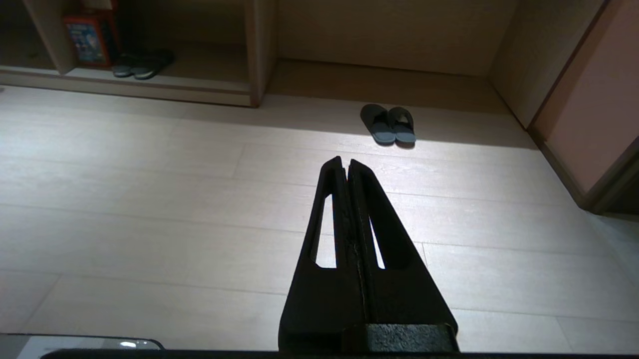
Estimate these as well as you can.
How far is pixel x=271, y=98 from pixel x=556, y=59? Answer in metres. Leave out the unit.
1.17
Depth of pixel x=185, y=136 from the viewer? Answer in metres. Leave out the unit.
1.21
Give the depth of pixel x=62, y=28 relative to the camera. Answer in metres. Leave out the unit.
1.30
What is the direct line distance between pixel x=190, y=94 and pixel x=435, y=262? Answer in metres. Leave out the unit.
1.15
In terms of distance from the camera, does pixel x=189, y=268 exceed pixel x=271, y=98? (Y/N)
N
